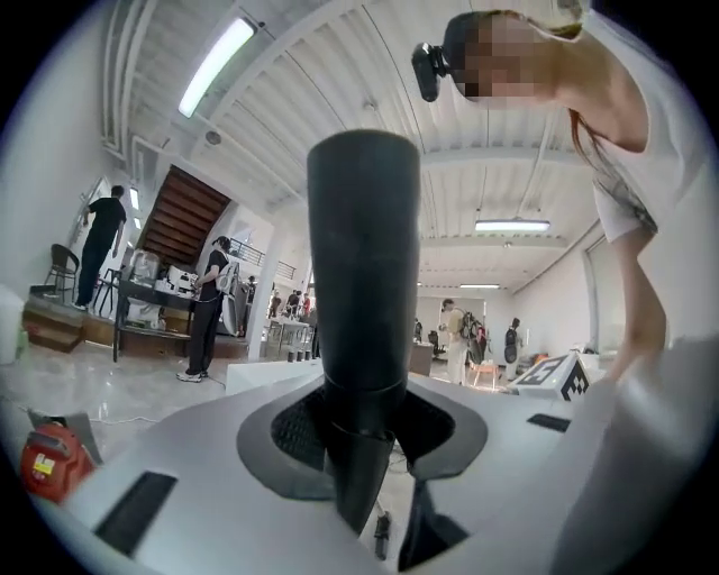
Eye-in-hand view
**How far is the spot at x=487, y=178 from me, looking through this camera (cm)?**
That's 163.0 centimetres.

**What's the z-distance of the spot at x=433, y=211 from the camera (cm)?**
The depth is 253.6 centimetres.

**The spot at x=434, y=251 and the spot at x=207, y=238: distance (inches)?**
Best guess: 202.3 inches.

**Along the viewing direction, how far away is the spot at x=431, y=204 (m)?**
Estimated at 2.387 metres.

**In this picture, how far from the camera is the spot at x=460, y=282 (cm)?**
Its depth is about 440.7 centimetres.

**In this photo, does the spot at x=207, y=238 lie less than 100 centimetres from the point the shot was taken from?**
No

